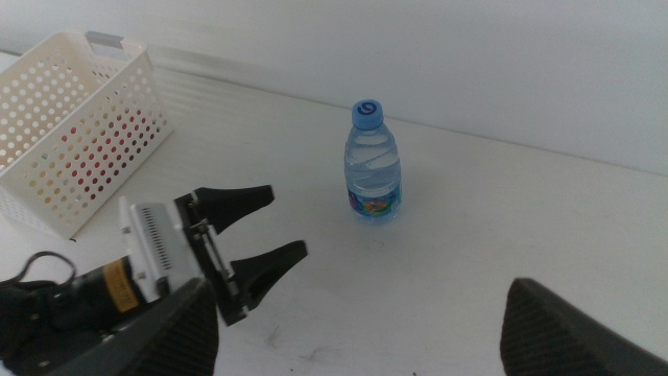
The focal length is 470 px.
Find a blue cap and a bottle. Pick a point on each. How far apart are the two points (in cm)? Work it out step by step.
Blue cap: pixel (367, 109), depth: about 46.7 cm
Bottle: pixel (372, 167), depth: about 50.7 cm
Difference in the image plane: about 5.7 cm
Depth difference = 50.7 - 46.7 = 4.0 cm
Straight-line distance = sqrt(difference in the image plane^2 + depth difference^2) = sqrt(5.7^2 + 4.0^2) = 7.0 cm
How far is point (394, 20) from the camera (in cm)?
59.4
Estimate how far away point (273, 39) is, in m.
0.702
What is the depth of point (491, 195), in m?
0.607
